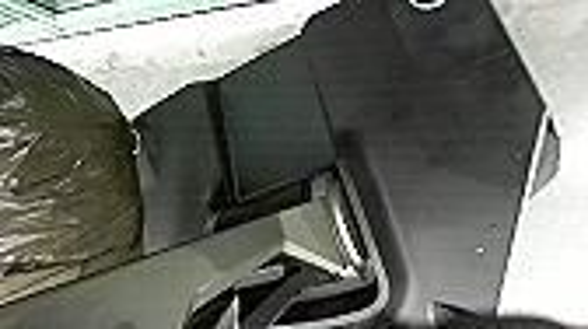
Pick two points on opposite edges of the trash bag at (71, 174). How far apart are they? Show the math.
Physical span ≈ 19.5 cm
Endpoints: (71, 75), (71, 260)
Span in pixels = 260 − 75 = 185 px
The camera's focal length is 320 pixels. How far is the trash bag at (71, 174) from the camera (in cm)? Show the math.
Depth = focal length × physical span / span in pixels = 320 × 19.5 / 185 = 33.7 cm
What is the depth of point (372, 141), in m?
0.413
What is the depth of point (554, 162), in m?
0.359
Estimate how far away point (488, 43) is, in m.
0.373
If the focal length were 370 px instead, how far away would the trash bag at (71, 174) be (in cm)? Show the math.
Depth = focal length × physical span / span in pixels = 370 × 19.5 / 185 = 39.0 cm
